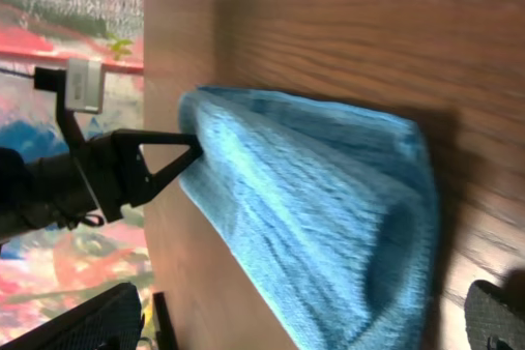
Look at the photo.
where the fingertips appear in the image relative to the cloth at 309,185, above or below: Below.
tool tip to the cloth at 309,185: 50 mm.
